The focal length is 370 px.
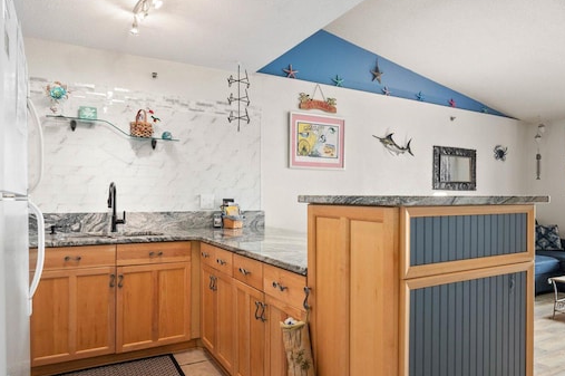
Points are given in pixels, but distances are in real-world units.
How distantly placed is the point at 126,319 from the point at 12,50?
2.08m

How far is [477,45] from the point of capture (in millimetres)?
4406

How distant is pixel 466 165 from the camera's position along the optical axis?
567 centimetres

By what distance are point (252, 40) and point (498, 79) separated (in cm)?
370

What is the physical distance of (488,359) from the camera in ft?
4.99

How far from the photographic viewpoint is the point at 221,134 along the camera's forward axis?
3.67 meters

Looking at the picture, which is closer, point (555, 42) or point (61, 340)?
point (61, 340)

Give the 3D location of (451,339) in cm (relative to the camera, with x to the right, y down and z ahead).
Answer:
(61, 55, 139)

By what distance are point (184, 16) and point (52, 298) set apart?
2180 millimetres

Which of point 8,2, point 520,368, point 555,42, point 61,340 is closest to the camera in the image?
point 8,2

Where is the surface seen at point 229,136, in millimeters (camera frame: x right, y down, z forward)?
(-538, -506, 3712)

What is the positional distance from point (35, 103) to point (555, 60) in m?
5.47

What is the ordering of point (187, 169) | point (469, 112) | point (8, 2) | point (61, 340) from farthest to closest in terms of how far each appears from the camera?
point (469, 112) → point (187, 169) → point (61, 340) → point (8, 2)

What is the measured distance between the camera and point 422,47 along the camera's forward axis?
15.0 ft

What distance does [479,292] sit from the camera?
4.91ft

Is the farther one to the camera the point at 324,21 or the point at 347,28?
the point at 347,28

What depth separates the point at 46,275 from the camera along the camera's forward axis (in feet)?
7.78

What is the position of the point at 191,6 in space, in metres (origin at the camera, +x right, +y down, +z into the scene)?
(-0.64, -1.25, 2.60)

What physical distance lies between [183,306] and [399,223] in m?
2.14

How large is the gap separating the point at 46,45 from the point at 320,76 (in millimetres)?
2713

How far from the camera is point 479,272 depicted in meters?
1.49

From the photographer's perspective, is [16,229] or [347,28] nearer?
[16,229]

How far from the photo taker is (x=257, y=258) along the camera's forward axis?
193 cm
